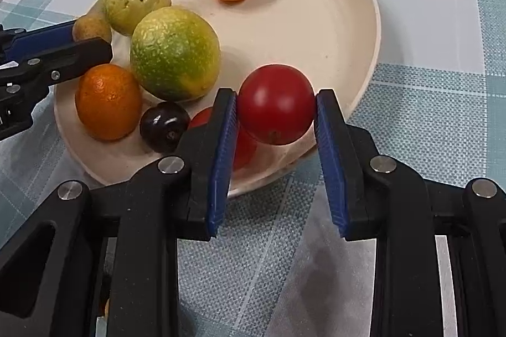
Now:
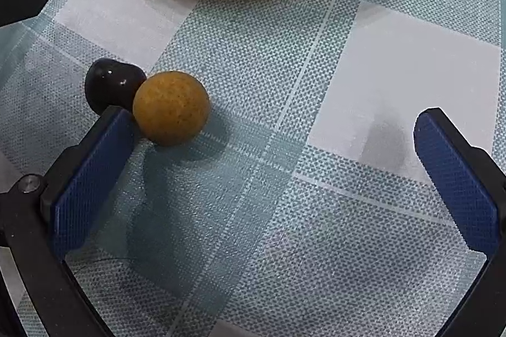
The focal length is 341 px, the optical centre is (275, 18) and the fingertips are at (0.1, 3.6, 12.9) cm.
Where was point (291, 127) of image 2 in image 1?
[248, 326]
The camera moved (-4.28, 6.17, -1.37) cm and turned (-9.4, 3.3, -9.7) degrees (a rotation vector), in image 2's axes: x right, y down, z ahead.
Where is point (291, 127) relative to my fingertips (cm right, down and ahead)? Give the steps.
In image 1: (248, 326)
Lens distortion: too large to triangulate
Depth ≈ 12.7 cm
Right of the camera = (x - centre x) × depth / focal length = (291 - 275) × 12.7 / 341 = 0.6 cm
Down from the camera = (y - centre y) × depth / focal length = (127 - 18) × 12.7 / 341 = 4.1 cm
From the fingertips = (right, down, depth) - fingertips = (0.6, 4.1, 12.7) - (0.1, 3.6, 12.9) = (0.5, 0.5, -0.2) cm
If I closed now, would that point be between the fingertips? yes
